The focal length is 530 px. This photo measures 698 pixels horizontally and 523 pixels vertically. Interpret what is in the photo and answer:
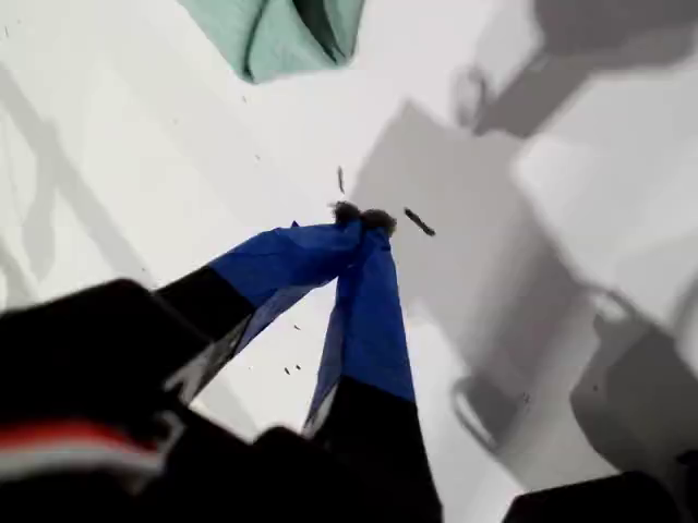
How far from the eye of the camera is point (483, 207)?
0.197 m

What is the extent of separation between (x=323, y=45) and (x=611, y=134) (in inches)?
4.16

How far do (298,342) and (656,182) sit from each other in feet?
0.546

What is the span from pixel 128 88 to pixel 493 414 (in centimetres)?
24.3

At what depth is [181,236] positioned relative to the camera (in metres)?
0.293

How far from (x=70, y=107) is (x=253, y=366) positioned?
0.620ft

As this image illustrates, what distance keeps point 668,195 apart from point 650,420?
0.244 feet

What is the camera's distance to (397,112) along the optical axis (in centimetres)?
20.8

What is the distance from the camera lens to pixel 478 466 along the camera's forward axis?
0.222 metres

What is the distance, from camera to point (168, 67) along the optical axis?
26.5 centimetres

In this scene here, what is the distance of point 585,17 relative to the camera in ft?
0.543

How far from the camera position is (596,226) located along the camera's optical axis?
177 millimetres

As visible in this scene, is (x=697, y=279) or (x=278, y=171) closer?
(x=697, y=279)

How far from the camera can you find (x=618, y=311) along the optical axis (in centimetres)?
17.8

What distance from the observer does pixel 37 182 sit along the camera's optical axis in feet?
1.177

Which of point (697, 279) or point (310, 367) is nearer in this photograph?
point (697, 279)

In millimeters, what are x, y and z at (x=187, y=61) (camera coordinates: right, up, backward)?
(-76, 96, -258)

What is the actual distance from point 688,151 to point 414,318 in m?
0.112

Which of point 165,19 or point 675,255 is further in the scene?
point 165,19

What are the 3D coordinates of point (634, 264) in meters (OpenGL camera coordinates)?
(0.093, -0.001, -0.173)

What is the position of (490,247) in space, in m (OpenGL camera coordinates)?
(0.054, 0.005, -0.199)
